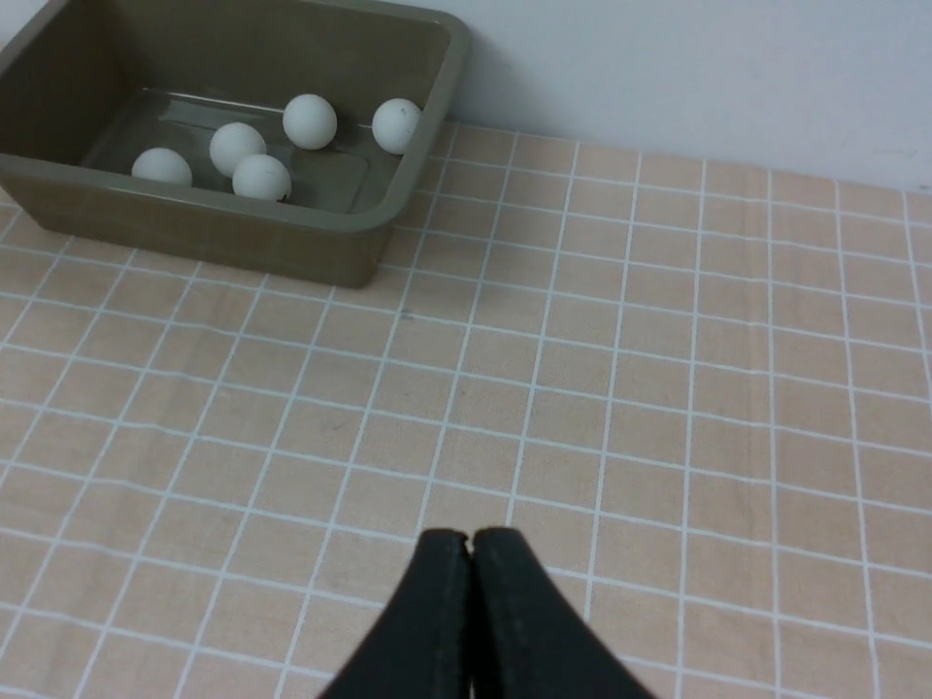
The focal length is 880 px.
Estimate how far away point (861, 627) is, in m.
0.451
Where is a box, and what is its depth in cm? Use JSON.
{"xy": [122, 76], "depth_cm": 69.3}
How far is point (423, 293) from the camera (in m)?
0.587
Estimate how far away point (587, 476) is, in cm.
50.4
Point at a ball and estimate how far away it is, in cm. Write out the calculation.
Pixel: (308, 113)
Edge pixels: (310, 94), (310, 149)
Span in pixels = 149 - 94 = 55 px
Physical span ≈ 3.9 cm
Distance from the camera = focal length * physical span / span in pixels = 880 * 3.9 / 55 = 62.4 cm
